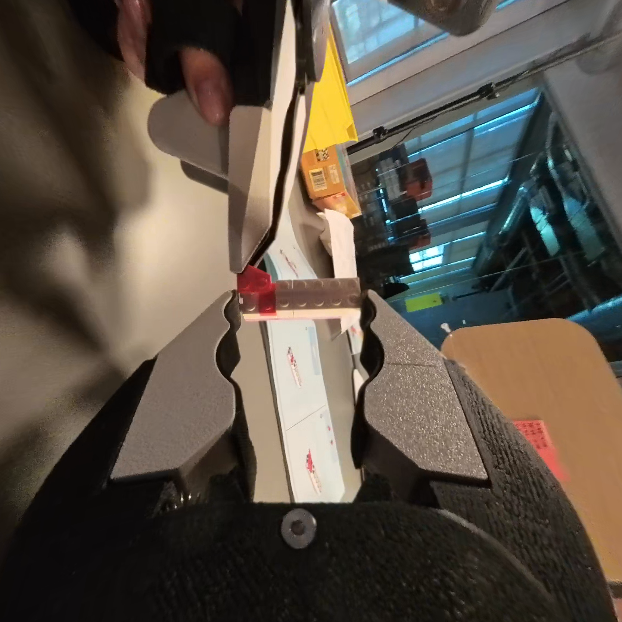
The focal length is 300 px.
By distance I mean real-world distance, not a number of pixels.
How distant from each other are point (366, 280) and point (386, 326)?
422.1 centimetres

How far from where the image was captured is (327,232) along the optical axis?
0.517 m

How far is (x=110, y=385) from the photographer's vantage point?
0.379 feet

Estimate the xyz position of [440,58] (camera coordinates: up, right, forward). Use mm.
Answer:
(2467, 1263, 3059)

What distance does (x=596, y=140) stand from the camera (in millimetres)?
2581

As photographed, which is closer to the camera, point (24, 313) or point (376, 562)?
point (376, 562)

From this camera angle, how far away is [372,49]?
2.967m

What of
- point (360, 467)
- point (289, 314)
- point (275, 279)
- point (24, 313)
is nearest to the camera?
point (24, 313)

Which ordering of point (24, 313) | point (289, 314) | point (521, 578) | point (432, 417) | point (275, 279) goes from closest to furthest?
point (521, 578) → point (432, 417) → point (24, 313) → point (289, 314) → point (275, 279)

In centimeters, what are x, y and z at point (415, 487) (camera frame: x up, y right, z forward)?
(-3.8, 2.2, 6.4)

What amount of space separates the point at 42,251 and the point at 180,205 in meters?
0.093

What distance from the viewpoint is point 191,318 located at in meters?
0.169

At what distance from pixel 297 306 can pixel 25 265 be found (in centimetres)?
10.0

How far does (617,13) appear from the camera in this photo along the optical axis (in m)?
2.386

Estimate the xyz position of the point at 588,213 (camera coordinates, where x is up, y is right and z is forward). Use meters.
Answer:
(0.972, 2.786, 3.137)

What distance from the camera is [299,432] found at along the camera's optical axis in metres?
0.261

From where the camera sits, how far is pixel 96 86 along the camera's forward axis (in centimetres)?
14.8

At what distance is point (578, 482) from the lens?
1.343 ft

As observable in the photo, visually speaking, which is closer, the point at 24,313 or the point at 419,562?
the point at 419,562

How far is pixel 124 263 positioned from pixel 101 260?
0.037 feet

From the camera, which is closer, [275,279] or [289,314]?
[289,314]

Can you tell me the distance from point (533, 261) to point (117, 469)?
5.705 metres

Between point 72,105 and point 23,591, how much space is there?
17.2 centimetres
